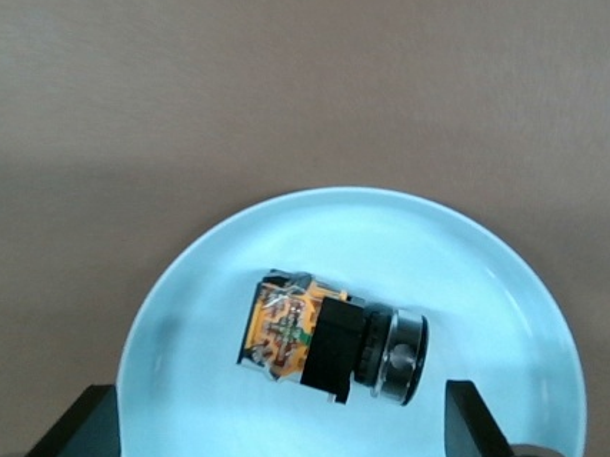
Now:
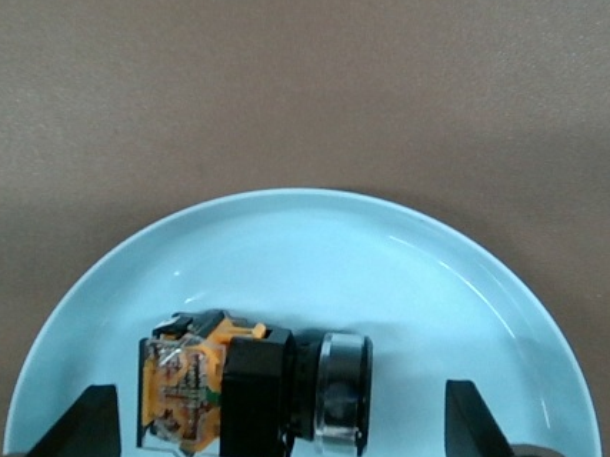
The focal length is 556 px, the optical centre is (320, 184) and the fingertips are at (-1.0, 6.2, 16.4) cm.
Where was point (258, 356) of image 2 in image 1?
[344, 313]
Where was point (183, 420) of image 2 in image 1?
[277, 350]
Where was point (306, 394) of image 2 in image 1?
[376, 349]
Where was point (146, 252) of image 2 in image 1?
[264, 216]
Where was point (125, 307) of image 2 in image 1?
[234, 257]
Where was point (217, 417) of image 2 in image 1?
[304, 353]
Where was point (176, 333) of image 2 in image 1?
[279, 284]
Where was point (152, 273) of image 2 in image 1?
[261, 235]
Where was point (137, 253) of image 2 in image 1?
[258, 216]
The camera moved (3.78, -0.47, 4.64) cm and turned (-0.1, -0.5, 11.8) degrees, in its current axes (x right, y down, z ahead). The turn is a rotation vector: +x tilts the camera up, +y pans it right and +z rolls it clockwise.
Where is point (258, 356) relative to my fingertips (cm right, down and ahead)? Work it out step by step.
Same point in image 1: (344, 313)
Lens distortion: small
Corrected for the turn = (344, 313) rotated by (0.1, 0.5, -11.8) degrees = (375, 304)
Disparity in x = 375 - 258 = 117 px
Pixels from centre = 375 - 320 = 55 px
Depth = (focal length × move right - pixels from centre × move ahead) / disparity = (556 × 3.78 - 55 × 4.64) / 117 = (2101.68 - 255.2) / 117 = 1846.48 / 117 = 15.8 cm
Right of the camera = (x - centre x) × depth / focal length = (258 - 320) × 15.8 / 556 = -1.8 cm
Down from the camera = (y - centre y) × depth / focal length = (356 - 184) × 15.8 / 556 = 4.9 cm
Offset = (right, down, depth) - fingertips = (-1.8, 4.9, 15.8) - (-1.0, 6.2, 16.4) = (-0.8, -1.3, -0.6) cm
Between the fingers? maybe
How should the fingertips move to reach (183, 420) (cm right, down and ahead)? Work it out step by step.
Same point in image 1: (277, 350)
Lens distortion: small
Corrected for the turn = (277, 350) rotated by (0.1, 0.5, -11.8) degrees = (317, 354)
Disparity in x = 317 - 183 = 134 px
Pixels from centre = 317 - 320 = -3 px
Depth = (focal length × move right - pixels from centre × move ahead) / disparity = (556 × 3.78 - (-3) × 4.64) / 134 = (2101.68 - (-13.92)) / 134 = 2115.6 / 134 = 15.8 cm
Right of the camera = (x - centre x) × depth / focal length = (183 - 320) × 15.8 / 556 = -3.9 cm
Down from the camera = (y - centre y) × depth / focal length = (420 - 184) × 15.8 / 556 = 6.7 cm
Offset = (right, down, depth) - fingertips = (-3.9, 6.7, 15.8) - (-1.0, 6.2, 16.4) = (-2.9, 0.5, -0.6) cm
Between the fingers? maybe
